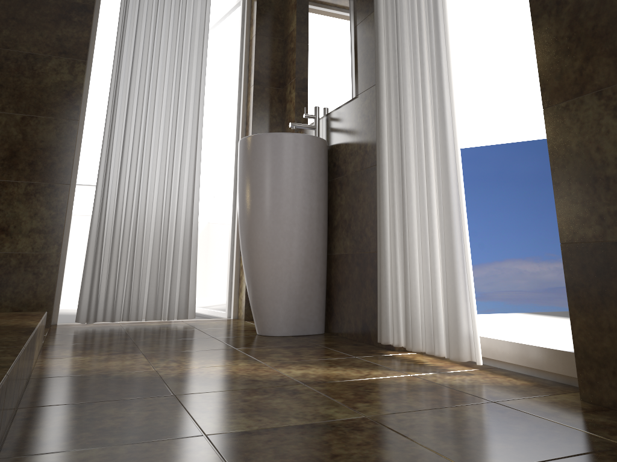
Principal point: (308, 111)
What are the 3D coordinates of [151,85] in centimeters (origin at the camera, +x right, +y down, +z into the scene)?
(-93, -15, 309)

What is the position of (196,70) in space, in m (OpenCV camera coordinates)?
(-0.70, -0.26, 3.22)

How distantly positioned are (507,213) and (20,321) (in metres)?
15.3

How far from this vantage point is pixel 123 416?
3.48ft

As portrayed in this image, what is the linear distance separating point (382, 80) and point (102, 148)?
5.33ft

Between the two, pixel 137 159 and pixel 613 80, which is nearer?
pixel 613 80

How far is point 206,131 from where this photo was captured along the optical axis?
394 cm

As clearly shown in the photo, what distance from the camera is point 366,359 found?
1743 mm

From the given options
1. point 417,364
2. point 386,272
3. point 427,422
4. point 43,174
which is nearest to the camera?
point 427,422

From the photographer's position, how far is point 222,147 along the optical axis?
3.64 m

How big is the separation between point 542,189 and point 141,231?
14.3 m

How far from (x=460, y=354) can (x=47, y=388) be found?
112 cm

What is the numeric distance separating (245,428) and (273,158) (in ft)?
4.82

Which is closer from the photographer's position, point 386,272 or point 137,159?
point 386,272

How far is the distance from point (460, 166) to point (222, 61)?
8.39ft

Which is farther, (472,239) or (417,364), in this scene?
(472,239)

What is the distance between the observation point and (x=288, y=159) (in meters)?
2.40

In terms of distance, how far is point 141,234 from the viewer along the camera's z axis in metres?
2.82

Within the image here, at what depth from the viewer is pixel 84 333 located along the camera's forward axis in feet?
7.75

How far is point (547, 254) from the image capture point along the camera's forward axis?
47.3 feet

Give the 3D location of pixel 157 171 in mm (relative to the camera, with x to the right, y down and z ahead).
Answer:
(-864, 346, 2979)

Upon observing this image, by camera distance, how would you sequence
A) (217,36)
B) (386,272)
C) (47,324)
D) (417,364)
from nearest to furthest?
(417,364)
(386,272)
(47,324)
(217,36)

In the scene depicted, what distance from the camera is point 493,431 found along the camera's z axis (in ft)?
3.22
